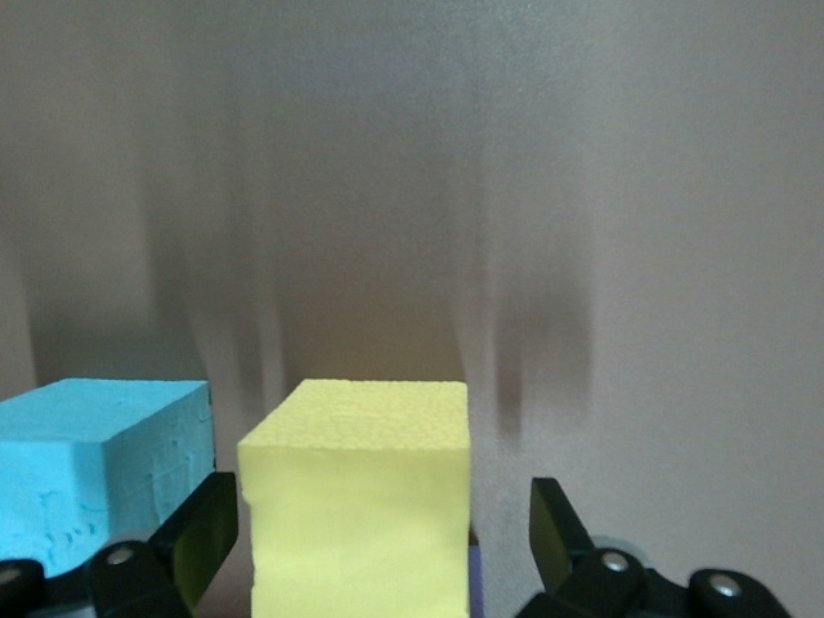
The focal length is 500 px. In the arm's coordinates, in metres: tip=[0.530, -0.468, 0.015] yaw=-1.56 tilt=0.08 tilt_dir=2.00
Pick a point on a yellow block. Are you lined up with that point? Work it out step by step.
Yellow block: at (353, 502)
Spot straight below the gripper: (384, 503)
Offset right in the picture: about -0.002 m
Offset up in the picture: about 0.022 m
Picture right, in the arm's axes = (cos(yaw), sin(yaw)) = (cos(-1.56), sin(-1.56)) = (0.011, -1.000)
Picture up, in the arm's axes = (-sin(yaw), cos(yaw)) = (1.000, 0.011)
Move = offset right * picture right + offset up * picture up = -0.002 * (0.011, -1.000) + 0.022 * (1.000, 0.011) = (0.022, 0.002) m
Target = tip + move = (0.530, -0.468) + (0.022, 0.002) = (0.552, -0.466) m
Length of the move = sqrt(0.022^2 + 0.002^2) = 0.022 m
Lined up (within 0.02 m)? 0.022 >= 0.02, so no
